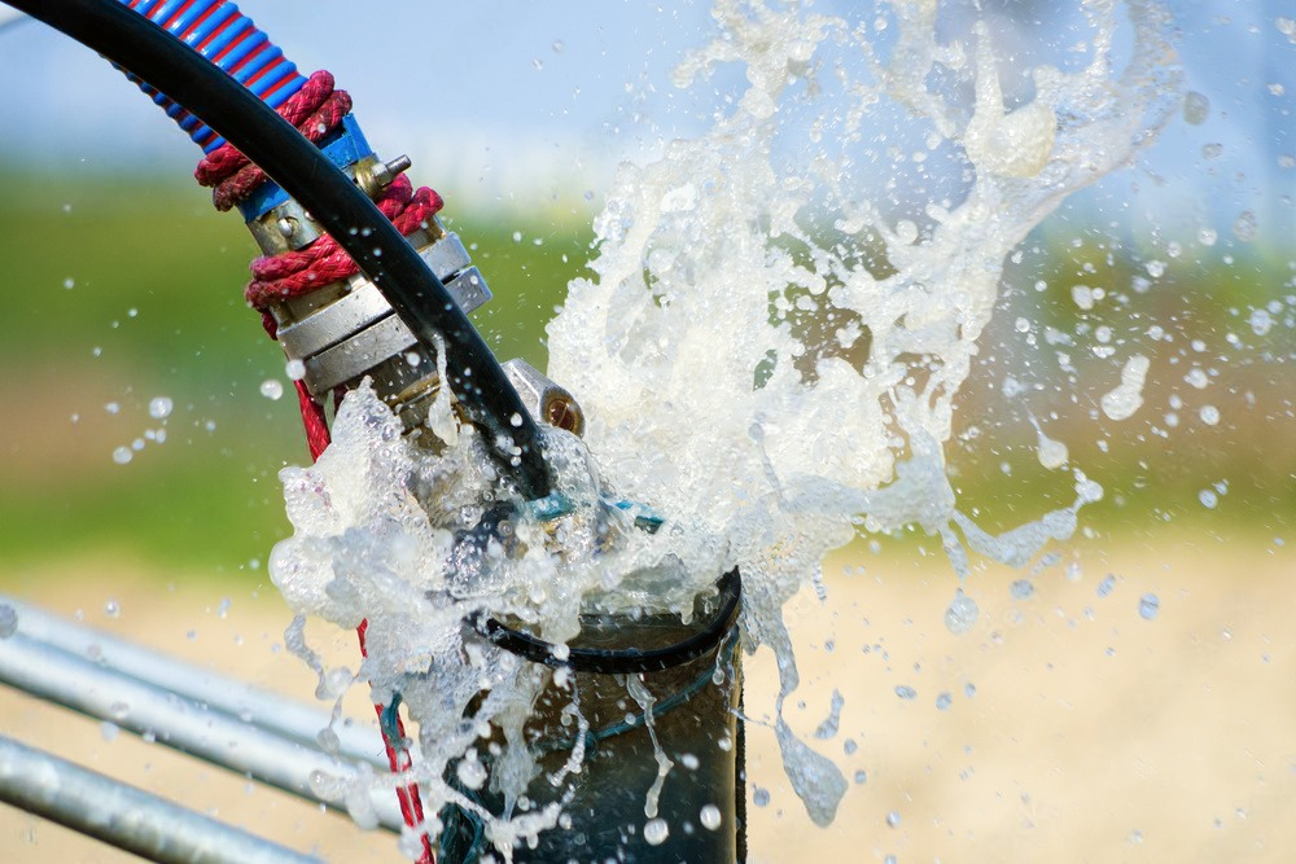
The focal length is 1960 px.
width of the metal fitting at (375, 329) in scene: 10 cm
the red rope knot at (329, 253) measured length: 11 cm
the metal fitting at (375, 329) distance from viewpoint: 94 cm
